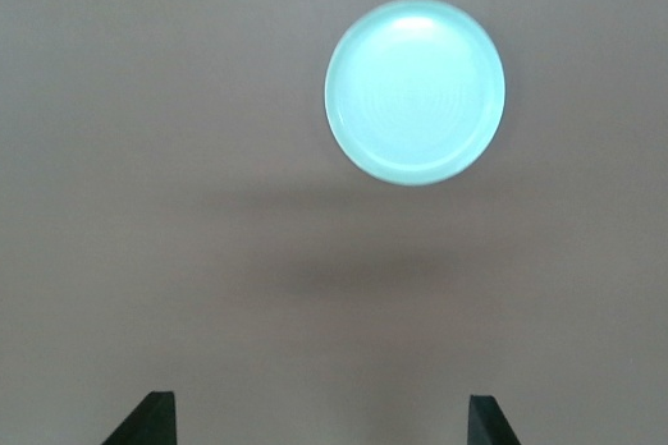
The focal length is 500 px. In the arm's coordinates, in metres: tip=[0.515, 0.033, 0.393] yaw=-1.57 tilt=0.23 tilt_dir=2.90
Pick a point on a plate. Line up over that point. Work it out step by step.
Plate: at (415, 78)
Going straight down, the gripper lands at: (363, 165)
Error right in the picture: about 0.054 m
Error up in the picture: about 0.089 m
Picture right, in the arm's axes = (cos(yaw), sin(yaw)) = (cos(-1.57), sin(-1.57)) = (0.001, -1.000)
Picture up, in the arm's axes = (-sin(yaw), cos(yaw)) = (1.000, 0.001)
Move = error right * picture right + error up * picture up = 0.054 * (0.001, -1.000) + 0.089 * (1.000, 0.001) = (0.089, -0.054) m
New position = tip + move = (0.515, 0.033) + (0.089, -0.054) = (0.604, -0.021) m
Distance to move = sqrt(0.089^2 + (-0.054)^2) = 0.104 m
Lined up before the move (within 0.02 m)? 0.104 >= 0.02, so no
